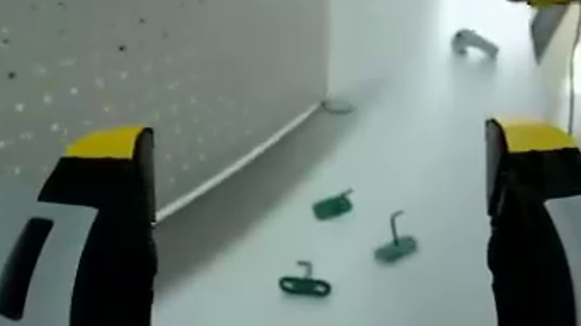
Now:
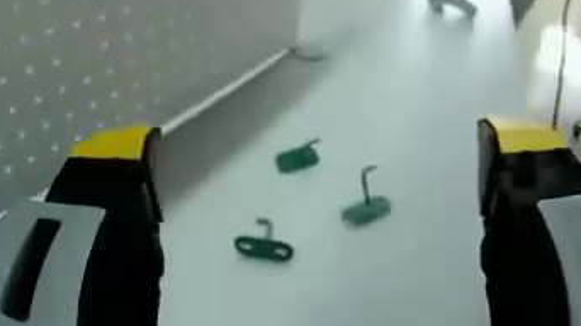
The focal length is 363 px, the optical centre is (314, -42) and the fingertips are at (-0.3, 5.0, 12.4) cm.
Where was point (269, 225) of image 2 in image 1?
[309, 266]
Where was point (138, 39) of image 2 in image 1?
[168, 100]
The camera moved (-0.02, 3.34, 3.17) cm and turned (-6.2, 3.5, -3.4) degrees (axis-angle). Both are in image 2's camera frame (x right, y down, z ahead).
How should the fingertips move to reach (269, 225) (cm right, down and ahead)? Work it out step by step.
Same point in image 1: (309, 266)
Lens distortion: too large to triangulate
Depth ≈ 23.6 cm
Right of the camera ≈ -3.7 cm
Down from the camera ≈ 21.9 cm
Offset = (right, down, depth) - fingertips = (-3.7, 21.9, 23.6) - (-0.3, 5.0, 12.4) = (-3.4, 16.9, 11.2) cm
If I closed now, would that point be between the fingertips? no
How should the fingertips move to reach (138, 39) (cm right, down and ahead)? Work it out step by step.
Same point in image 1: (168, 100)
Lens distortion: too large to triangulate
Depth ≈ 30.1 cm
Right of the camera ≈ -16.3 cm
Down from the camera ≈ 7.5 cm
Offset = (right, down, depth) - fingertips = (-16.3, 7.5, 30.1) - (-0.3, 5.0, 12.4) = (-16.0, 2.5, 17.7) cm
If I closed now, would that point be between the fingertips? no
